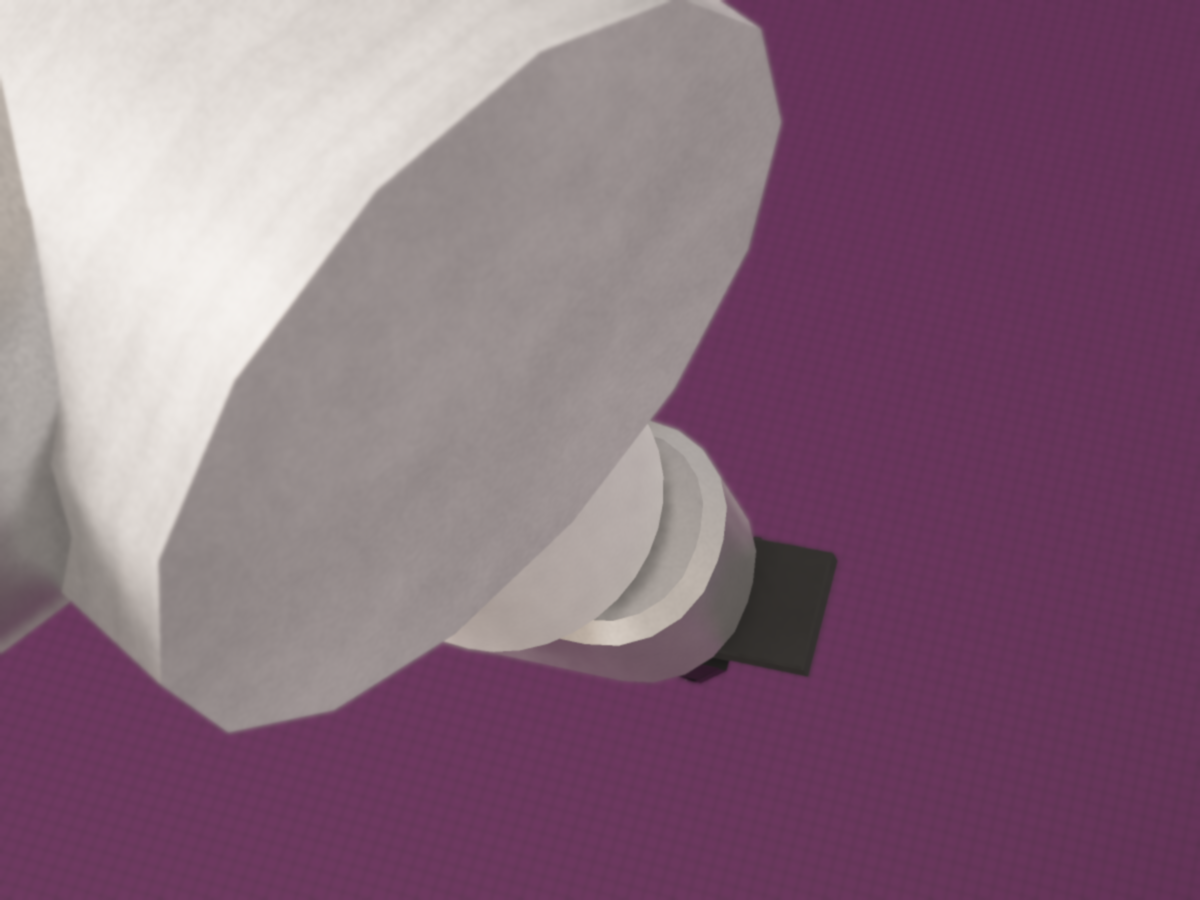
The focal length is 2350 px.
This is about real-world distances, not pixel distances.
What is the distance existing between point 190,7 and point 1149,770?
1363mm

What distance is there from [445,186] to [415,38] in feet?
0.048

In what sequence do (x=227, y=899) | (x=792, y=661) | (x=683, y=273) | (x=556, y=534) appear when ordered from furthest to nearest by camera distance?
(x=227, y=899) > (x=792, y=661) > (x=556, y=534) > (x=683, y=273)

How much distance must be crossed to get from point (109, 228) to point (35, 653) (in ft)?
4.546

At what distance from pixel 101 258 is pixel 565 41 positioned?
50 mm

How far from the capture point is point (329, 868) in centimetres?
148.9

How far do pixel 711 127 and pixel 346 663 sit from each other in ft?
0.257

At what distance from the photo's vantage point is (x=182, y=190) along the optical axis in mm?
229

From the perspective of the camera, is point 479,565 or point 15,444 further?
point 479,565

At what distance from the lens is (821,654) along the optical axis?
5.113 ft

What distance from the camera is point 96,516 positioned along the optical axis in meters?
0.239

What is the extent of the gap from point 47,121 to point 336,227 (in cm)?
3.5

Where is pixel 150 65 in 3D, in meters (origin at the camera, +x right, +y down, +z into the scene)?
(-0.044, -0.038, 0.232)

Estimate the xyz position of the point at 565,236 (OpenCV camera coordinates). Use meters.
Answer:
(-0.004, -0.024, 0.260)

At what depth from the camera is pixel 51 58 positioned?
0.236 metres

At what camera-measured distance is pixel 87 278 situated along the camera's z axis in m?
0.231

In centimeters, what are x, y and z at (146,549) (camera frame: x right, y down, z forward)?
(-4.5, 1.0, 23.4)

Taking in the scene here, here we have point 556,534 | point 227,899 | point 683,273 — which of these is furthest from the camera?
point 227,899

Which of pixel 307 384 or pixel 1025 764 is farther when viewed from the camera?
pixel 1025 764

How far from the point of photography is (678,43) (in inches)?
9.91

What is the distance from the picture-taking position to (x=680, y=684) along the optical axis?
5.082ft

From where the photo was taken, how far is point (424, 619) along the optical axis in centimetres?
29.7

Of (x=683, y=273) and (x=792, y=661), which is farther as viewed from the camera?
(x=792, y=661)
